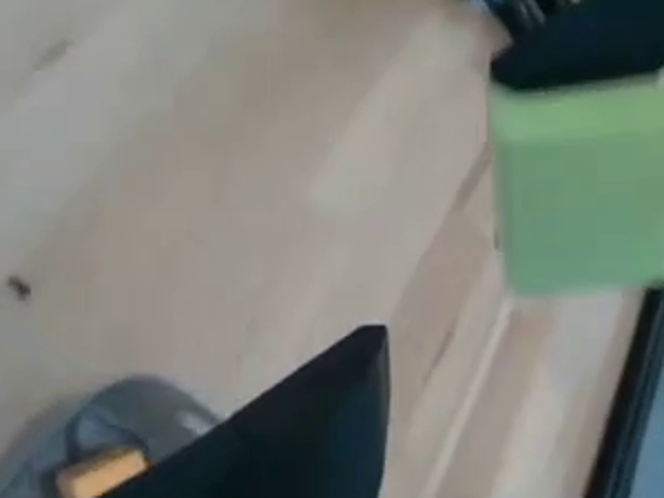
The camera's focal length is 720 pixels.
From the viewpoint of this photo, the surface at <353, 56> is 48 centimeters away.
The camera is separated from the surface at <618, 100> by 12 centimeters.
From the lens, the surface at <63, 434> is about 34 centimeters away.
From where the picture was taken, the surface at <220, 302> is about 40 centimeters away.
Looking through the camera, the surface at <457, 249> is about 51 centimeters away.
